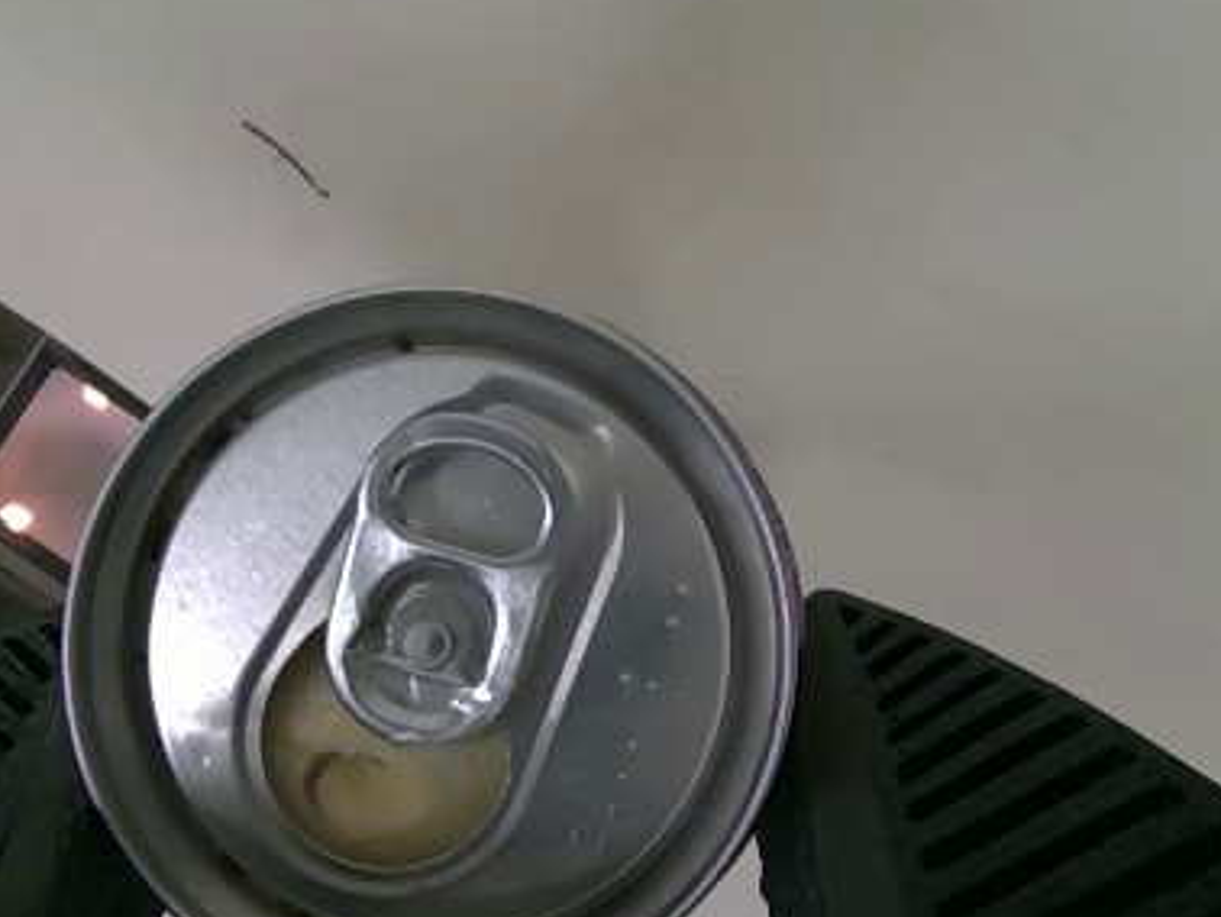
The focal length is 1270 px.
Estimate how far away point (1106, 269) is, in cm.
24.8
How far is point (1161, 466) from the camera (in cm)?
24.7
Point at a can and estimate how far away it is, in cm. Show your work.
Position in the image: (641, 744)
Endpoints: (80, 539), (773, 769)
Apparent span = sqrt((773 - 80)^2 + (769 - 539)^2) = 730 px
Actual span: about 5.5 cm
Distance = focal length * actual span / apparent span = 1270 * 5.5 / 730 = 9.6 cm
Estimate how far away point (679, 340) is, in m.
0.248
